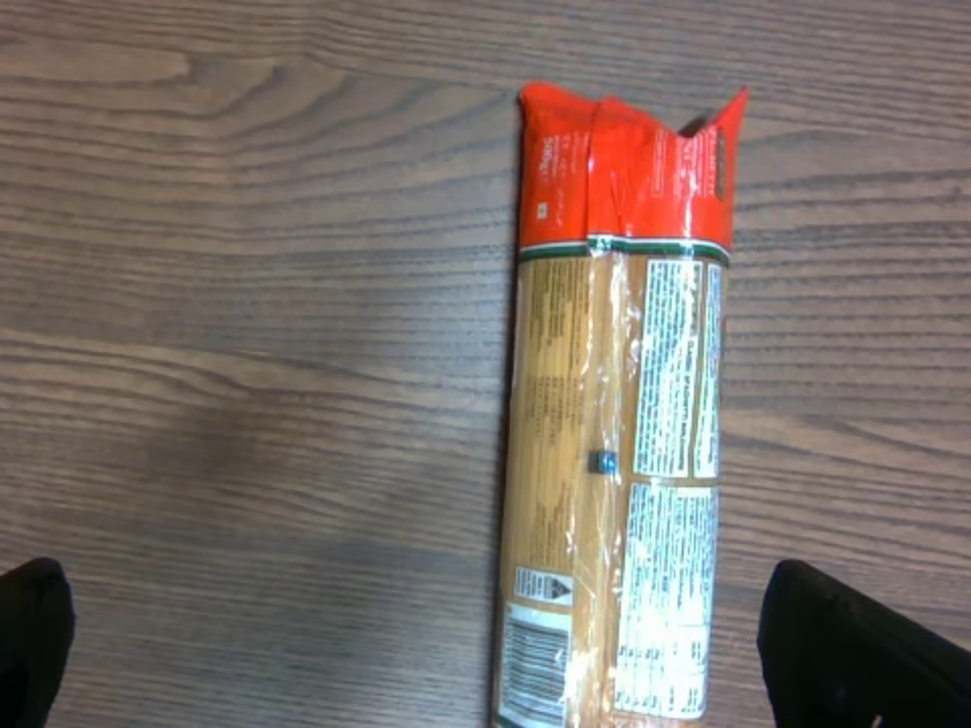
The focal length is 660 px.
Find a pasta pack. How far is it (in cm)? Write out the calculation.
Pixel: (615, 405)
Opposite edges: (508, 404), (718, 414)
Size in pixels = sqrt((718 - 508)^2 + (414 - 404)^2) = 210 px
True size: about 7.3 cm
Depth = focal length * true size / size in pixels = 660 * 7.3 / 210 = 22.9 cm
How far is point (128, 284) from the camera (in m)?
0.273
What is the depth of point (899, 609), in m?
0.269
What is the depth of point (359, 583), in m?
0.271
